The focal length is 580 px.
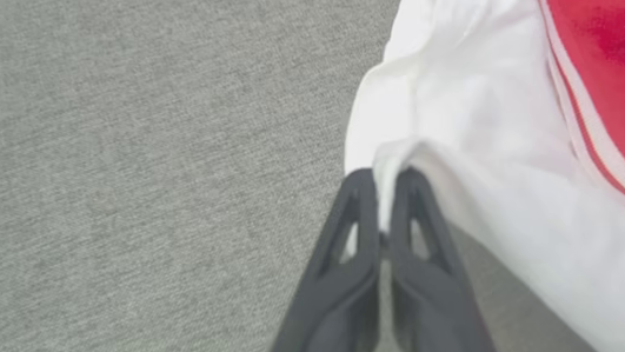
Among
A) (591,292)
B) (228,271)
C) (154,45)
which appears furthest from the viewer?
(154,45)

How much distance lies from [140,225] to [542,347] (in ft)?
0.436

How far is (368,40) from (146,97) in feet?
0.274

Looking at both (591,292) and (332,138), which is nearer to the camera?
(591,292)

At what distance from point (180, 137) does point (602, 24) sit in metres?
0.163

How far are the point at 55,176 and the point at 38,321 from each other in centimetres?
4.8

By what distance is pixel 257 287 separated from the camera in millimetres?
189

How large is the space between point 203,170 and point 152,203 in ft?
0.062

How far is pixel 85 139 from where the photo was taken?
215mm

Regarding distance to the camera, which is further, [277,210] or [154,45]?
[154,45]

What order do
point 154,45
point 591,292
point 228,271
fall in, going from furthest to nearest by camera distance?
point 154,45 > point 228,271 > point 591,292

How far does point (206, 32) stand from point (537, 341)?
0.163 meters

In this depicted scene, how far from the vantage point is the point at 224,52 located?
0.739 ft

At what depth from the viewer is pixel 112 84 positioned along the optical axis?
8.81 inches

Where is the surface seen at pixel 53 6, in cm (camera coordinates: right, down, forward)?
(-10.0, -6.7, 24.4)

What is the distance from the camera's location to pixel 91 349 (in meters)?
0.187

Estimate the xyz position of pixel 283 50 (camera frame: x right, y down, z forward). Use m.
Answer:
(-0.010, -0.048, 0.223)

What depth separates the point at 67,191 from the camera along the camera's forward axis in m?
0.207

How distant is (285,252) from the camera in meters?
0.192

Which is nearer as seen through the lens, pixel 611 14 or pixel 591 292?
pixel 591 292

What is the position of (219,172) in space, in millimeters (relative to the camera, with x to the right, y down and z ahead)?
(-30, -2, 205)

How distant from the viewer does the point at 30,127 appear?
21.9 centimetres

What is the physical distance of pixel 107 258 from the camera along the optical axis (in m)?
0.197
